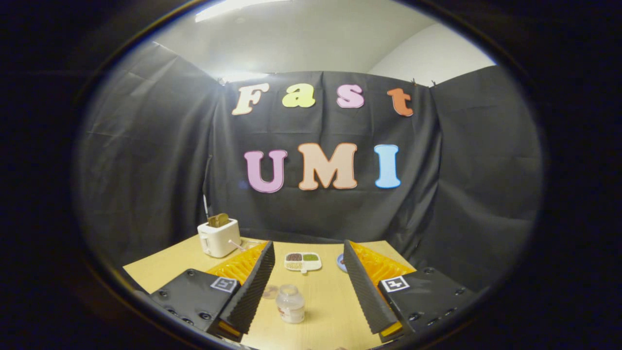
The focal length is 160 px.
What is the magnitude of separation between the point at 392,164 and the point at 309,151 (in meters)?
0.51

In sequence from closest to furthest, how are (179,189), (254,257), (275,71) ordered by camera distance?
(254,257), (179,189), (275,71)

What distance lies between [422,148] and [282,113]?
3.110ft

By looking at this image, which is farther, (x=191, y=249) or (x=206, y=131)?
(x=206, y=131)

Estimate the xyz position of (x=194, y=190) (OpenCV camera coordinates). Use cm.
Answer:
(-85.4, 7.3, 89.9)

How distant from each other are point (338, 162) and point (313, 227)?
480 mm

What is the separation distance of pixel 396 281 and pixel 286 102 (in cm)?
115.7

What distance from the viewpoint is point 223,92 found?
994 mm

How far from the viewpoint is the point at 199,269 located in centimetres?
41.4

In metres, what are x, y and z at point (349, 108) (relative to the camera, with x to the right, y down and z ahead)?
(0.226, -0.541, 0.910)

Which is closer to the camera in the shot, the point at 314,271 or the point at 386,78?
the point at 314,271

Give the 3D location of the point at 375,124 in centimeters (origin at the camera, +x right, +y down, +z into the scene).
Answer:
(38.6, -41.3, 89.3)

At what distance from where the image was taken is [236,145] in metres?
0.99

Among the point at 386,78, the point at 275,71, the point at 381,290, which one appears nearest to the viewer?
the point at 381,290

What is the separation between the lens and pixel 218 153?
0.99 m

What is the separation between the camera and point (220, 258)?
1.755 ft

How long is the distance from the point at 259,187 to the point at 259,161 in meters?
0.19

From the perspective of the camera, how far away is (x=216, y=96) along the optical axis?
3.218 ft

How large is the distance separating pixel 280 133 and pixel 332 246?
0.82 meters

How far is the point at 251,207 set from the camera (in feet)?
3.25

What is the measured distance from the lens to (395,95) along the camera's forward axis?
873mm

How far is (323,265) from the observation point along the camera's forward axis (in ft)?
1.83
